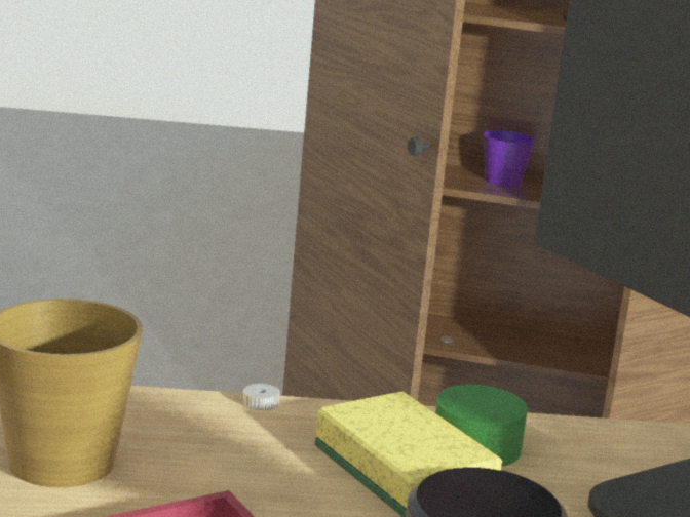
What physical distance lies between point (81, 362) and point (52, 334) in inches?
3.14

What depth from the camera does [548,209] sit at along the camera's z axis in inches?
33.97

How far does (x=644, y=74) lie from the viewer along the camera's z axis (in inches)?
30.60

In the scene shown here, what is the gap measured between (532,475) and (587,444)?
0.065 metres

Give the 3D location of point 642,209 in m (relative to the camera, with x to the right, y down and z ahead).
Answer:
(0.184, -0.030, 0.790)

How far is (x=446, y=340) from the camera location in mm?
2305

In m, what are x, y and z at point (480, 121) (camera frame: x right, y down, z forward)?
(0.242, -0.246, 2.299)

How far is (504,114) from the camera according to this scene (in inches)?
89.97

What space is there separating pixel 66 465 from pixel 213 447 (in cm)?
10.0

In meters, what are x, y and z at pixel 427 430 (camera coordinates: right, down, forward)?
(0.050, 0.103, 0.769)

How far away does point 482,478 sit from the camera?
2.289ft

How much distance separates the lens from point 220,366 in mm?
2862

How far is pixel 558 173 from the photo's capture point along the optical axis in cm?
85.2

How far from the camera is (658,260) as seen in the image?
0.783m

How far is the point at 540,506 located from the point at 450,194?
1.522m

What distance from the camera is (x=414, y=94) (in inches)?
73.49

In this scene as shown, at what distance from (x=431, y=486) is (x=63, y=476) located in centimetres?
20.5

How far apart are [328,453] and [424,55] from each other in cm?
113.8
